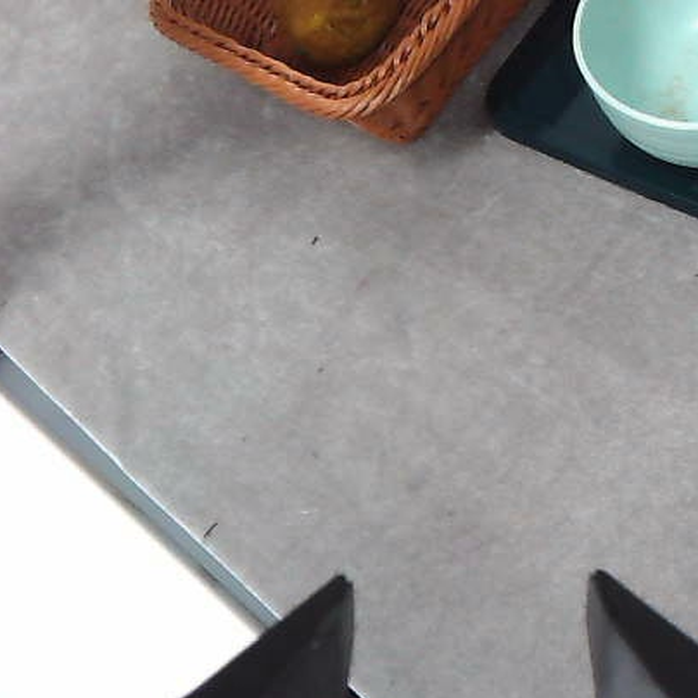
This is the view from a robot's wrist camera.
Q: Compute the displacement from the fingertips to the golden oval fruit at (332, 26) in the end-effector frame. Use a full sentence.
A: Your fingertips get to the golden oval fruit at (332, 26) if you move the hand 69 mm to the left, 112 mm up and 347 mm forward.
